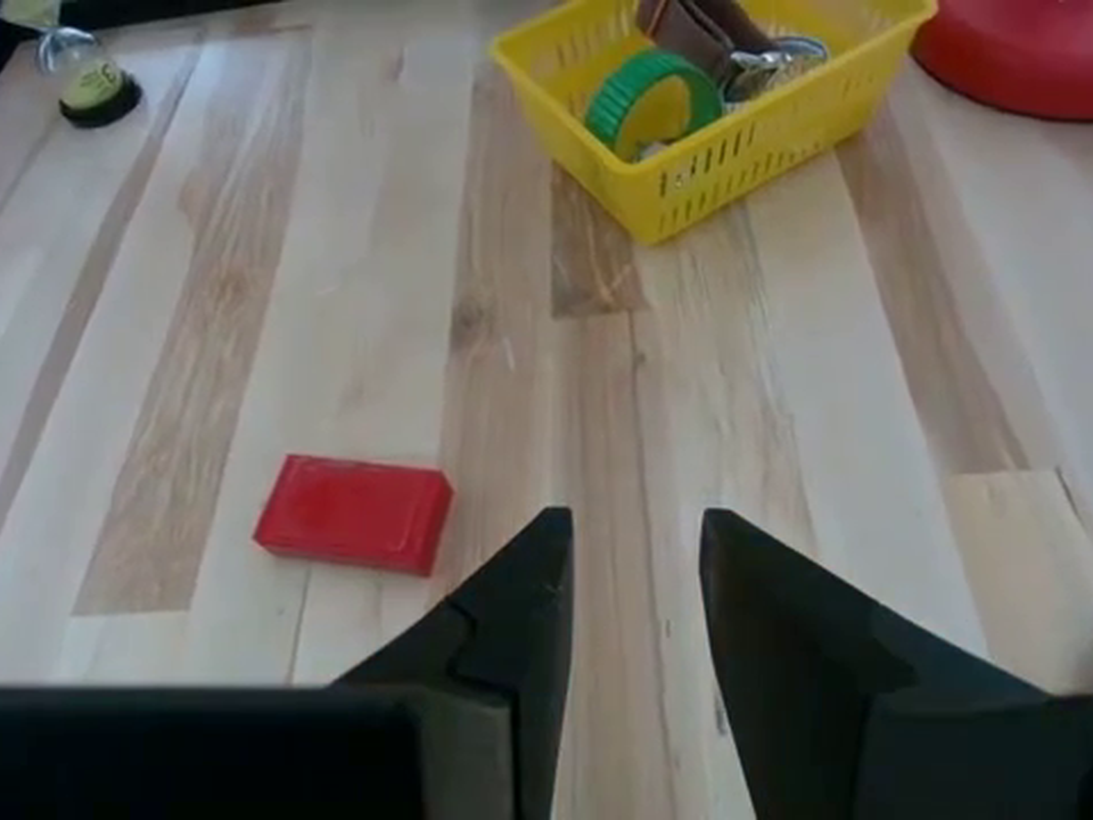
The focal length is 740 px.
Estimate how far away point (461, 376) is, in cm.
30.0
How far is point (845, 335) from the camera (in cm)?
28.5
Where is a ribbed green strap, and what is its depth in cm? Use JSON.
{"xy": [654, 67], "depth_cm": 28.4}
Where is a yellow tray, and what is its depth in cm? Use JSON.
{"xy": [563, 48], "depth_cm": 33.6}
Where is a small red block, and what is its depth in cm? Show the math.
Position in the image: (356, 513)
Edge pixels: (269, 500), (443, 524)
Size in the image = sqrt((443 - 269)^2 + (524 - 500)^2) = 176 px
Real size ≈ 6.4 cm
Depth = focal length * real size / size in the image = 740 * 6.4 / 176 = 26.9 cm
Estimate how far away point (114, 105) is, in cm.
43.0
